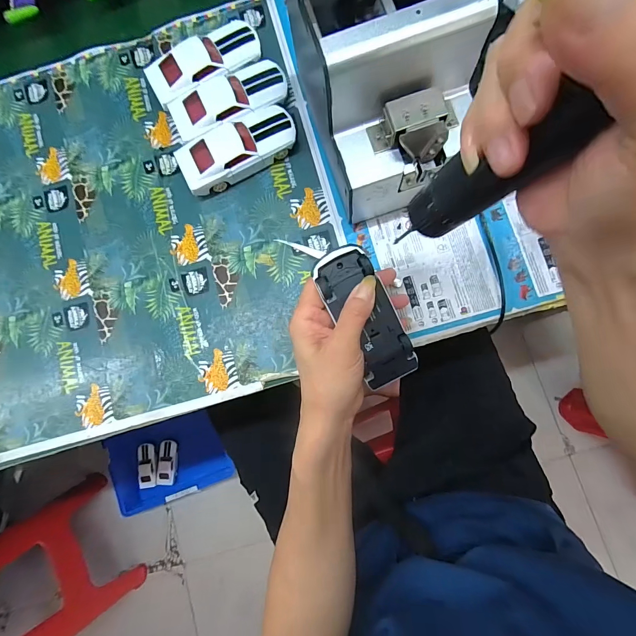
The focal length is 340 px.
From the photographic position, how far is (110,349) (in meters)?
0.372

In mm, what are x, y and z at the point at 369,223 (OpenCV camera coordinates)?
(55, -101, 359)

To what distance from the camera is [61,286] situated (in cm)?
38.2

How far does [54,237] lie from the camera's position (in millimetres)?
391

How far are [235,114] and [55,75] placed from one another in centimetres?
25.1

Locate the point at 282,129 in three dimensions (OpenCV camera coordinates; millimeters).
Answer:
(-38, -201, 358)

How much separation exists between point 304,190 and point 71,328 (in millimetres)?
304

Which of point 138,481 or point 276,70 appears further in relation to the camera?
point 138,481

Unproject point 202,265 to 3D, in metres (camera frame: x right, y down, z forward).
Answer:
(-0.128, -0.059, 0.373)

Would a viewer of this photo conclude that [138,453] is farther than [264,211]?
Yes

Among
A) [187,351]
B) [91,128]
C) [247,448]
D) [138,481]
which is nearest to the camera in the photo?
[187,351]

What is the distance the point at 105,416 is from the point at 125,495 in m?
0.897

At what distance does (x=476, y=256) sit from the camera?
34.7 cm

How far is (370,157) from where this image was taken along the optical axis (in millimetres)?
286

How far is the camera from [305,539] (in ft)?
0.971

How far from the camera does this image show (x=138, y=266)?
37.7 cm

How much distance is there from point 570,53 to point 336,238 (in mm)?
275

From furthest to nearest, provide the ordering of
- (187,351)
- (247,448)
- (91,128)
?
1. (247,448)
2. (91,128)
3. (187,351)

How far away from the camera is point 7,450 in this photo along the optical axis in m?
0.372

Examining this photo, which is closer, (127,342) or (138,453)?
(127,342)

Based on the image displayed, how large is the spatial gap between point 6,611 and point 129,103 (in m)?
1.673

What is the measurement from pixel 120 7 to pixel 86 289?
1.254 feet

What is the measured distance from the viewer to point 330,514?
298 mm
